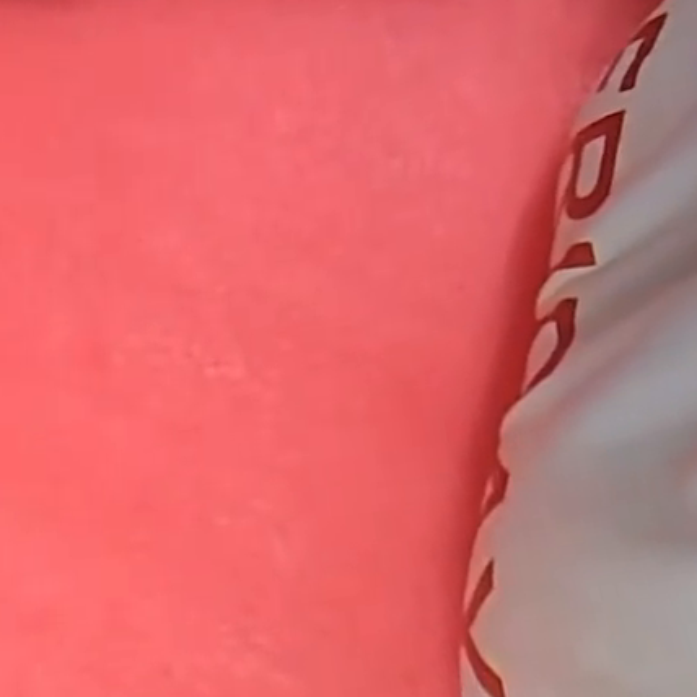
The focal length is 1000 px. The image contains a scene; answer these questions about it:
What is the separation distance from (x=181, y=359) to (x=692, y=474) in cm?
16.5

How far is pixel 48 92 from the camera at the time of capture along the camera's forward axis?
35.3cm

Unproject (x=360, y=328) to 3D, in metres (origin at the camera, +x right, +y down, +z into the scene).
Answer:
(0.003, -0.008, 0.353)

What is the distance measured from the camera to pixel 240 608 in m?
0.33

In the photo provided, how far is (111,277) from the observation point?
34.6cm

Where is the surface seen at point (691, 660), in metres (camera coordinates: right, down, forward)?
(0.065, 0.059, 0.227)

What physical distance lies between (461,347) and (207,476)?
0.10 meters

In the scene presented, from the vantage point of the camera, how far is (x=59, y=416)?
332mm

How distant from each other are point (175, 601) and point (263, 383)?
0.241 ft

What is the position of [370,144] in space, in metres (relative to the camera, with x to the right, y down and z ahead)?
(0.008, -0.076, 0.372)

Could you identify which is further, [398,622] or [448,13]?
[448,13]

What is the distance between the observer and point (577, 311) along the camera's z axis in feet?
0.99

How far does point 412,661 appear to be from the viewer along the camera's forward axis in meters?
0.33

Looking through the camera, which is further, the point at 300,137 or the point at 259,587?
the point at 300,137

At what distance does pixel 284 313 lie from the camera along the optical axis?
352mm

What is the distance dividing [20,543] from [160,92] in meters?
0.17

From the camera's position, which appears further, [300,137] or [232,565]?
[300,137]

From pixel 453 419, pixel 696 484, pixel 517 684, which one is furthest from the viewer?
pixel 453 419

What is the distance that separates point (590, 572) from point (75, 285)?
0.615 feet

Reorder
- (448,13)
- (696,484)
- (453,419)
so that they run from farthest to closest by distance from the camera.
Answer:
(448,13) > (453,419) > (696,484)

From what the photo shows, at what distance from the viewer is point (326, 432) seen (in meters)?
0.34

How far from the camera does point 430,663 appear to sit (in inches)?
13.10
